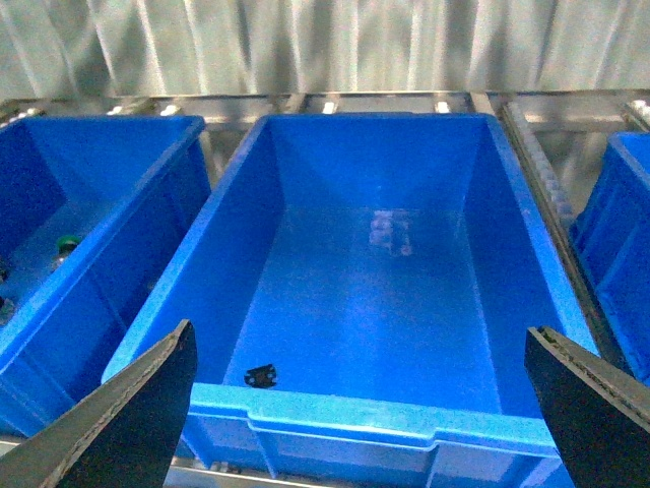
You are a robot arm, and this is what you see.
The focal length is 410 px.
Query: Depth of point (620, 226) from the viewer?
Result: 49.1 cm
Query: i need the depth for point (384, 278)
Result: 59.9 cm
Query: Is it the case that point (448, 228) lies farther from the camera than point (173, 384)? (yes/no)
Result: Yes
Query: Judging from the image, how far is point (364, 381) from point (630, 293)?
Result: 32.7 cm
